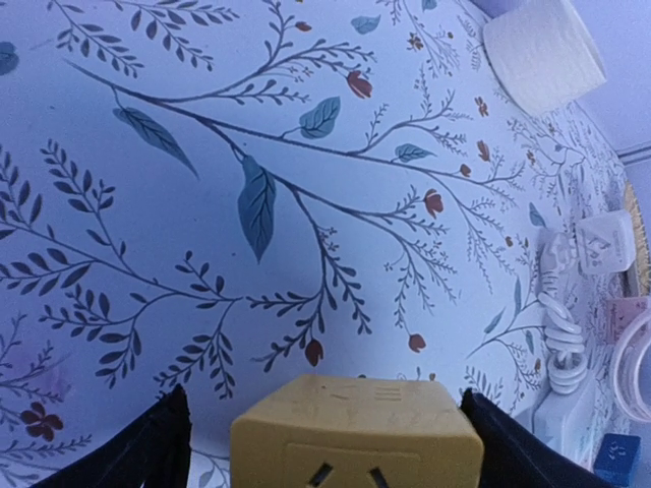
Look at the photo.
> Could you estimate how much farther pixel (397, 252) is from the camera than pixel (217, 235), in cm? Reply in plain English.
Looks like 4 cm.
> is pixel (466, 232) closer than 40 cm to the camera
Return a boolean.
True
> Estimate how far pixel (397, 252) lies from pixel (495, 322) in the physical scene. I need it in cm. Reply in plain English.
Around 9 cm.
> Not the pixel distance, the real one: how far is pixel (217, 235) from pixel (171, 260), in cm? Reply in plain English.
Around 2 cm.
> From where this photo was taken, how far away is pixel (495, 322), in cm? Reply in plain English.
I'd say 20 cm.
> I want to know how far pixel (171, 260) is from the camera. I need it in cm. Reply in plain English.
Around 11 cm.
